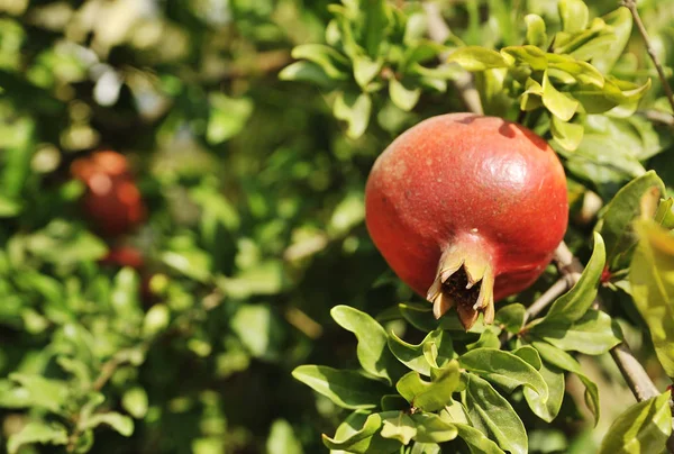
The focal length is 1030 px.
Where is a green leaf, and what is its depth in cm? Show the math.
Position in the image: (627, 214)
Endpoints: (607, 261), (652, 171)
Size in the image = sqrt((652 - 607)^2 + (261 - 171)^2) = 101 px
True size ≈ 4.4 cm
Distance = focal length * true size / size in the image = 1030 * 4.4 / 101 = 44.9 cm
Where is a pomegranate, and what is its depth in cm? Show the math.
Position in the image: (466, 210)
Endpoints: (462, 323), (482, 116)
Size in the image = sqrt((482 - 462)^2 + (323 - 116)^2) = 208 px
True size ≈ 8.5 cm
Distance = focal length * true size / size in the image = 1030 * 8.5 / 208 = 42.1 cm
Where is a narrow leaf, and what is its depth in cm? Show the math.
Position in the image: (342, 386)
Endpoints: (292, 371), (380, 398)
Size in the image = sqrt((380 - 292)^2 + (398 - 371)^2) = 92 px
True size ≈ 4.0 cm
Distance = focal length * true size / size in the image = 1030 * 4.0 / 92 = 44.8 cm
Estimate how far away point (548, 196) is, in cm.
42.4
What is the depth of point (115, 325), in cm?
59.0
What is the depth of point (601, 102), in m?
0.452
